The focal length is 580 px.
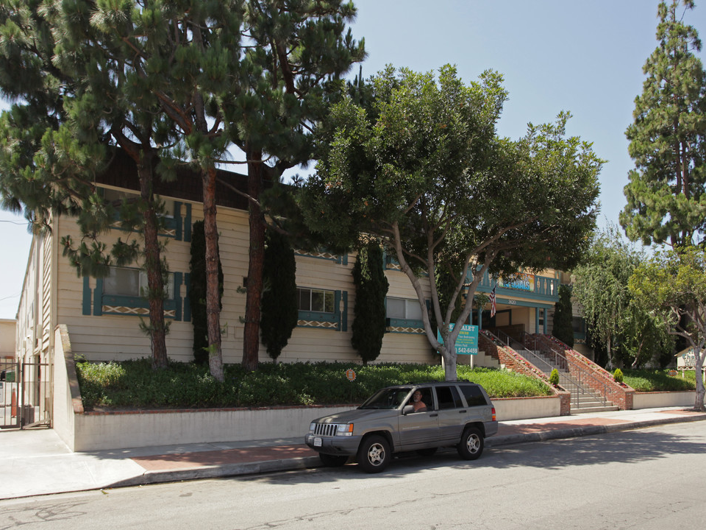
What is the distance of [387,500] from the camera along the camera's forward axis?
8.26 meters

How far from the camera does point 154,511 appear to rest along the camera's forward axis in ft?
25.8

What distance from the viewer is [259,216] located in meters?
17.3

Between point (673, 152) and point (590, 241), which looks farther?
point (673, 152)

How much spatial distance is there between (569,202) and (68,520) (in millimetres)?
12749

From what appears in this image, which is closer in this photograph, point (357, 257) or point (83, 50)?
point (83, 50)

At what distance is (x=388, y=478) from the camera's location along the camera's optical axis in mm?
10085

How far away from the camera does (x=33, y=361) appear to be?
22.1 meters

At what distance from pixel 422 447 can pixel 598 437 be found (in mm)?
7509

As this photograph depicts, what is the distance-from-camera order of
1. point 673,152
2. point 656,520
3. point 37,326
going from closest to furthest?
1. point 656,520
2. point 37,326
3. point 673,152

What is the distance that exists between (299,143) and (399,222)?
3.24m

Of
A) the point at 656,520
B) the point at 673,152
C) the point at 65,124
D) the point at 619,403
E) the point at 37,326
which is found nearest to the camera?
the point at 656,520

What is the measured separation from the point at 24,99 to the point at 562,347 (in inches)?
955

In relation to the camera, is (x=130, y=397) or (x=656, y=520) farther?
(x=130, y=397)

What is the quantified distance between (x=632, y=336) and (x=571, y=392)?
17.4 ft

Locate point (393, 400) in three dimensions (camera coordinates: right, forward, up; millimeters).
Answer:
(804, 11704, -2710)

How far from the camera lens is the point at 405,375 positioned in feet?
64.4

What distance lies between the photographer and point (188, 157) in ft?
44.4

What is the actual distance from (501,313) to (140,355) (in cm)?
2085

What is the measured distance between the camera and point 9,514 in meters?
7.87

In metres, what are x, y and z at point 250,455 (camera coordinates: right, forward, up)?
(-2.11, 11.94, -3.90)

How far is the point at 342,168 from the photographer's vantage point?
13428 millimetres

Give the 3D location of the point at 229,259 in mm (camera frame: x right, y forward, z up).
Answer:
(-4090, 19287, 183)
